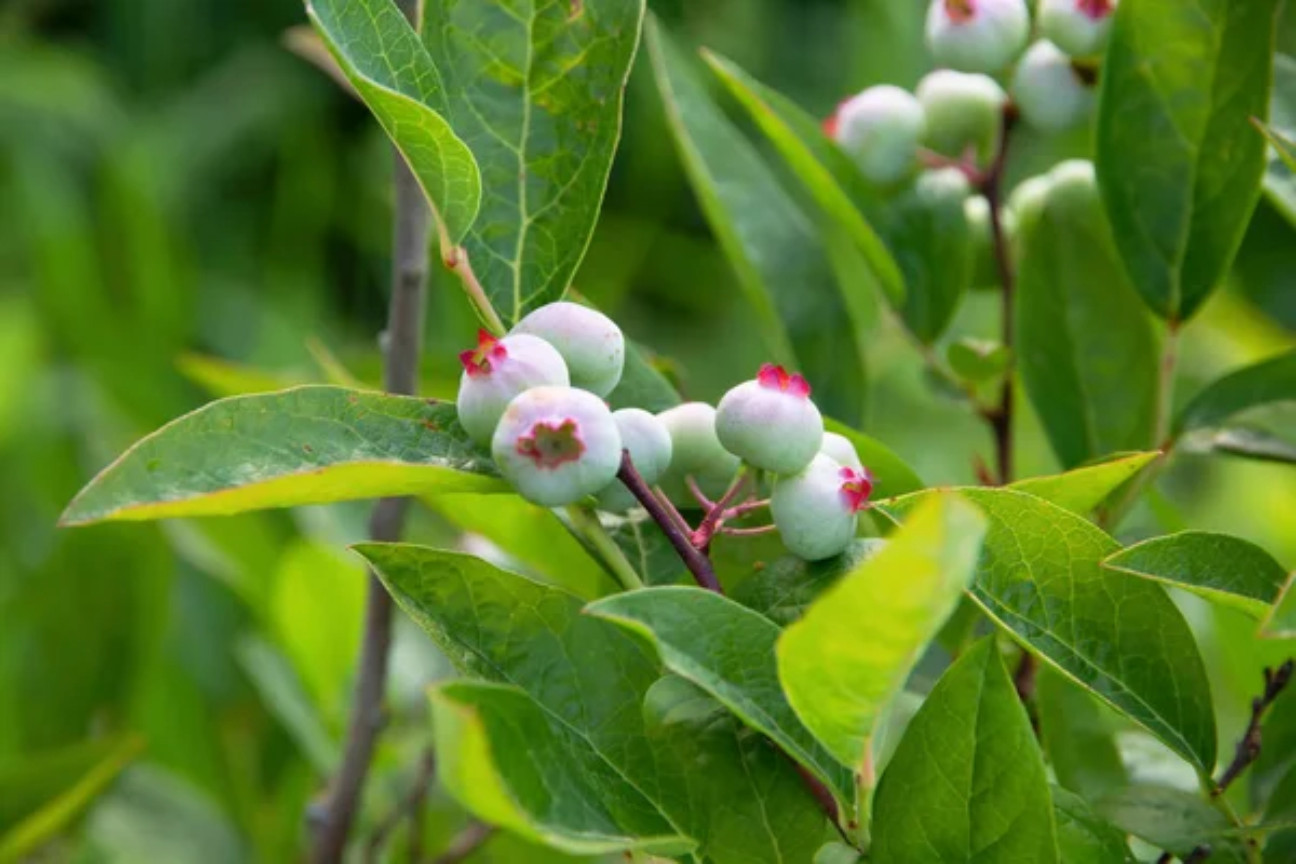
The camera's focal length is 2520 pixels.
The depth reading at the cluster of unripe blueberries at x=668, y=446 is 21.9 centimeters.
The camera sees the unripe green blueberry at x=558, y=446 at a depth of 20.4 centimeters.
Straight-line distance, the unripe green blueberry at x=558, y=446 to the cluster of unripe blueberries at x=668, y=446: 1.7 centimeters.
